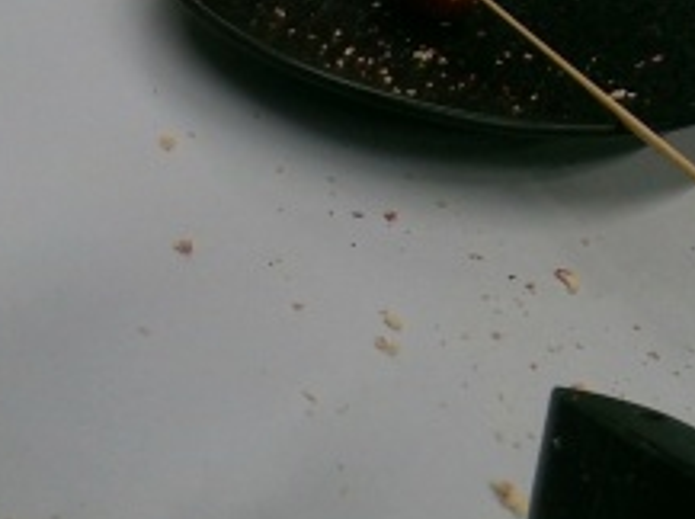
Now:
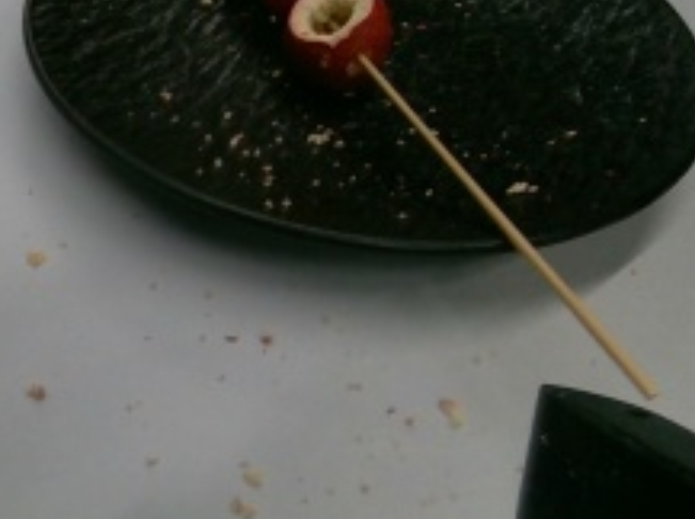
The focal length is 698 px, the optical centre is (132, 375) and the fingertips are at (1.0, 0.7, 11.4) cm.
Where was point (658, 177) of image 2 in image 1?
out of view
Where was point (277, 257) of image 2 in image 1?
[391, 153]
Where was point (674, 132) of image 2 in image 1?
out of view
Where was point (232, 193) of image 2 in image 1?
[360, 82]
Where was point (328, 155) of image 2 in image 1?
[433, 69]
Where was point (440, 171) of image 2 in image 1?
[544, 77]
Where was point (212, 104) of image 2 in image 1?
[322, 23]
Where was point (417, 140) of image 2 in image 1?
[514, 60]
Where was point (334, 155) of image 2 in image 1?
[439, 69]
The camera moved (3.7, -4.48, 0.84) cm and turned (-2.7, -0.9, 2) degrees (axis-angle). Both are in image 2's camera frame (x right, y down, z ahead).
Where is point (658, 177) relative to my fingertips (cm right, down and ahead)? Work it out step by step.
Match in image 1: out of view, so can't triangulate
Depth by eye ≈ 17.8 cm
Right of the camera ≈ 13.6 cm
Down from the camera ≈ -5.1 cm
From the fingertips = (right, down, depth) − fingertips = (13.6, -5.1, 17.8) − (1.0, 0.7, 11.4) = (12.6, -5.8, 6.4) cm
Is that point where the fingertips would close? no
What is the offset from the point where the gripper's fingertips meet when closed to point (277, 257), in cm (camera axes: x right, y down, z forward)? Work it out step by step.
Match in image 1: (391, 153)
Lens distortion: small
Without the rotation = (391, 153) rotated by (2.7, 0.9, -2) degrees = (399, 105)
Shift in y = 105 − 257 = -152 px
Pixels from centre = 105 − 375 = -270 px
Depth = (focal length × move down − pixels from centre × move ahead) / shift = (698 × (-4.48) − (-270) × 0.84) / (-152) = (-3127.04 − (-226.8)) / (-152) = -2900.24 / (-152) = 19.1 cm
Right of the camera = (x − centre x) × depth / focal length = (277 − 132) × 19.1 / 698 = 4.0 cm
Down from the camera = (y − centre y) × depth / focal length = (257 − 375) × 19.1 / 698 = -3.2 cm
From the fingertips = (right, down, depth) − fingertips = (4.0, -3.2, 19.1) − (1.0, 0.7, 11.4) = (3.0, -3.9, 7.7) cm
Is that point where the fingertips would close? no
